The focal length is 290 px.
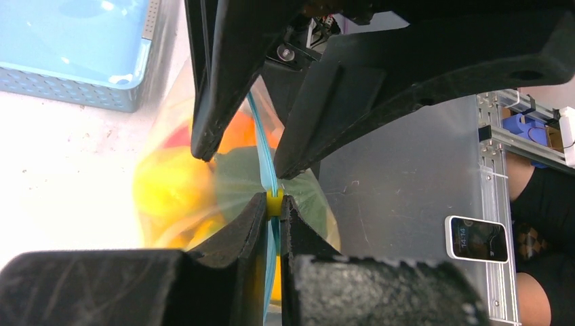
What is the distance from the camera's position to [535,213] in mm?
792

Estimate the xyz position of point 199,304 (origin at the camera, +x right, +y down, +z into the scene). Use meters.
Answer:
(-0.012, 0.020, 0.042)

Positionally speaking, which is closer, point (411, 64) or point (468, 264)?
point (411, 64)

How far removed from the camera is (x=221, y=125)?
0.117m

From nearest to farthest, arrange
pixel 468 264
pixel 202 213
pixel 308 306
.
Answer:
pixel 308 306, pixel 202 213, pixel 468 264

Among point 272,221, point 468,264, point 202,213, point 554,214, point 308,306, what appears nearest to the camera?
point 308,306

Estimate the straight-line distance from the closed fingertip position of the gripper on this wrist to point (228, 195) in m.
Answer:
0.049

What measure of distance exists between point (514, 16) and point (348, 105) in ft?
0.189

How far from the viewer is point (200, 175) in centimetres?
19.4

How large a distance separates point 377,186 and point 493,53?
43.7 centimetres

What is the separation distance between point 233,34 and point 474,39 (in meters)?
0.069

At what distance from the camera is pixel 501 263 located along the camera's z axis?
22.22 inches

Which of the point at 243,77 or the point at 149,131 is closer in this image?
the point at 243,77

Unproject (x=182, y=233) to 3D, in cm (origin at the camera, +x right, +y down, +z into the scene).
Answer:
(-6.9, 4.5, 19.5)

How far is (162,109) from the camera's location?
385mm

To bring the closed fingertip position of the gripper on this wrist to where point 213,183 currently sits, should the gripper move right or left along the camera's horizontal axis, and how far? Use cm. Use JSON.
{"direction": "left", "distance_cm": 4.1}

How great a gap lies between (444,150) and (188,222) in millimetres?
551

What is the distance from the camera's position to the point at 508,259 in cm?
56.2

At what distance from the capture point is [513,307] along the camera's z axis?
0.552 m

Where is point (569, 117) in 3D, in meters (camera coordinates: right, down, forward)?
(0.693, -0.119, 0.710)

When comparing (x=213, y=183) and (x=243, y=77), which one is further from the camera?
(x=213, y=183)

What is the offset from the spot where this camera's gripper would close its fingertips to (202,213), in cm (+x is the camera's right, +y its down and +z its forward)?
(-4.9, 1.3, 4.0)

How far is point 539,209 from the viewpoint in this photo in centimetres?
78.2

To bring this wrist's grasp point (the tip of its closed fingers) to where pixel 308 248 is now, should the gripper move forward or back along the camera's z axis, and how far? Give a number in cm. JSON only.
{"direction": "back", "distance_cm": 6.9}

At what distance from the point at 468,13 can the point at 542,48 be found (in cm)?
2.4

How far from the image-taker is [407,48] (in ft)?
0.332

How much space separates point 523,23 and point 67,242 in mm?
408
